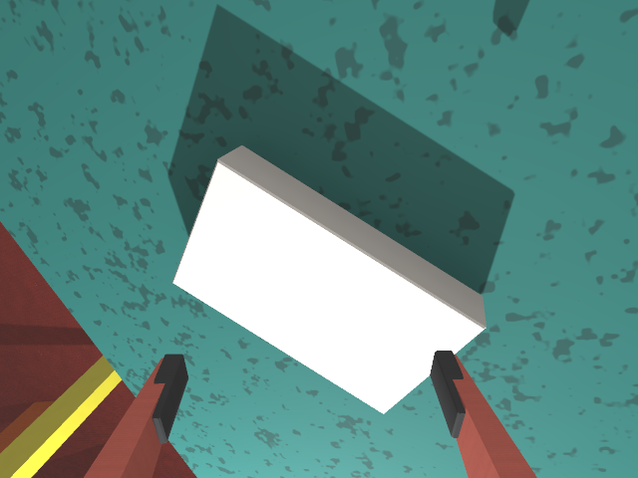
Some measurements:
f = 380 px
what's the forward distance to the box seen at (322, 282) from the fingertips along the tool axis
It's 3.7 centimeters.
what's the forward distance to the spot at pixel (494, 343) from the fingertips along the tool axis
It's 3.5 centimeters.
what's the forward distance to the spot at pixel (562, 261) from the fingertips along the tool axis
It's 3.1 centimeters.
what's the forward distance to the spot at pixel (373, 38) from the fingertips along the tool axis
It's 5.5 centimeters.
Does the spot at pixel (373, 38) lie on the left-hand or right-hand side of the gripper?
From what I can see, right.
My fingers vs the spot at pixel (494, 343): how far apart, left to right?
Probably 8.6 centimeters right.
